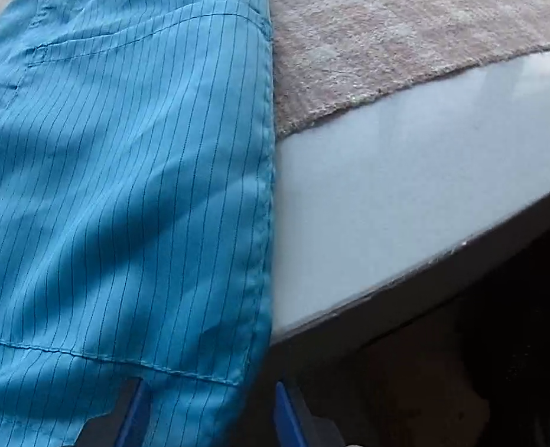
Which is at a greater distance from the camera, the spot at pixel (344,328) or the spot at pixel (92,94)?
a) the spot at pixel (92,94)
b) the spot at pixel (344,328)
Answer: a) the spot at pixel (92,94)
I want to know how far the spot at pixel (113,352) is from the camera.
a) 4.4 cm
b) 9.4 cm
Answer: b) 9.4 cm
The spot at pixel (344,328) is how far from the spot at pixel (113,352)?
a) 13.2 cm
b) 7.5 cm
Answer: b) 7.5 cm
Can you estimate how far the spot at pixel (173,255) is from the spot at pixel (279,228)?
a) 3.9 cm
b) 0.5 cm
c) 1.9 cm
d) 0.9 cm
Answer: a) 3.9 cm
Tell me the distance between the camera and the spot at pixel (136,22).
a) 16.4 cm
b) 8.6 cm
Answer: a) 16.4 cm
